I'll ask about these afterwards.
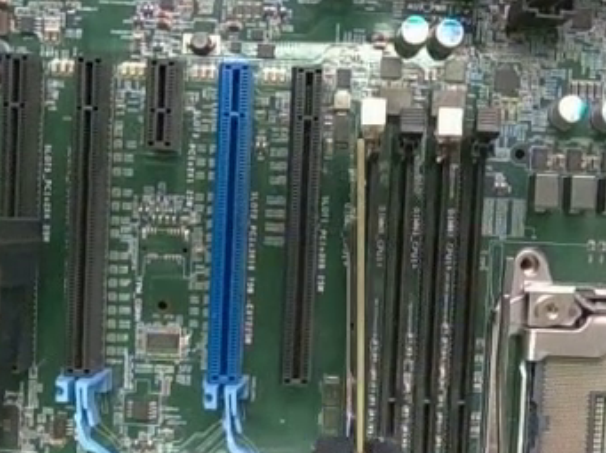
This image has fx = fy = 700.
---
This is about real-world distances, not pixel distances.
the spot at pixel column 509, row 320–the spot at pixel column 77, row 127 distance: 13.4 cm
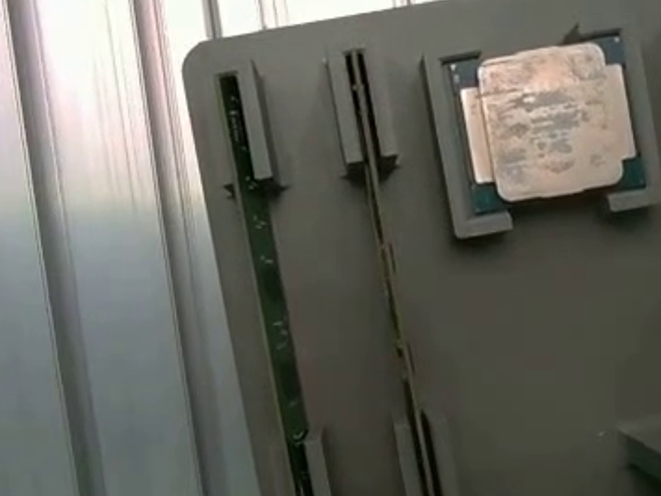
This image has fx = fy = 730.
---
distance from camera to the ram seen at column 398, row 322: 21.5 cm
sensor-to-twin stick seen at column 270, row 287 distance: 21.9 cm
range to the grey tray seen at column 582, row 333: 22.4 cm
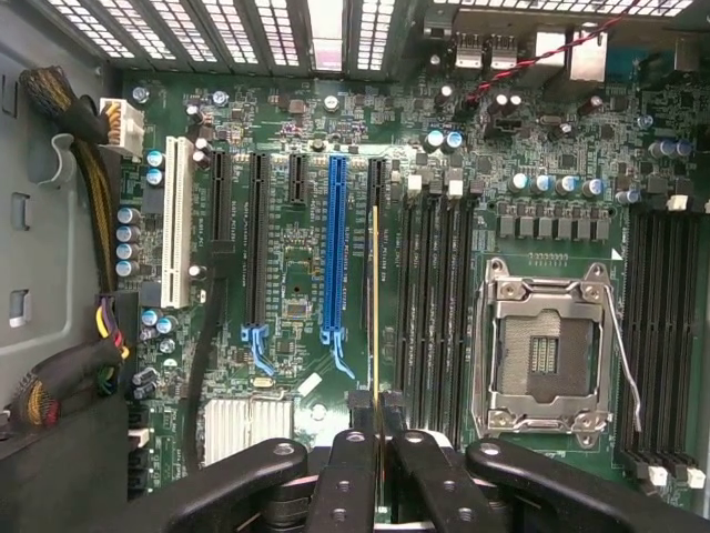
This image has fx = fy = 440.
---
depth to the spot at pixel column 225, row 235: 22.7 cm
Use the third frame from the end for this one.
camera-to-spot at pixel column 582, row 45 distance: 20.5 cm
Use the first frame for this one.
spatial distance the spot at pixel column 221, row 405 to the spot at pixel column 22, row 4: 12.9 cm
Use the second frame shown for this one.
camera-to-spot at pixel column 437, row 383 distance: 22.5 cm
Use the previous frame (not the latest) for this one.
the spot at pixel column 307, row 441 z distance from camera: 20.5 cm
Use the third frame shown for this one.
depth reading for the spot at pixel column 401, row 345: 23.4 cm
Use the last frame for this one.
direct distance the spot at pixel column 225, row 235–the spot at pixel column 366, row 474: 16.5 cm
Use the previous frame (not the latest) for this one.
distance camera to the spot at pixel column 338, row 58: 21.0 cm
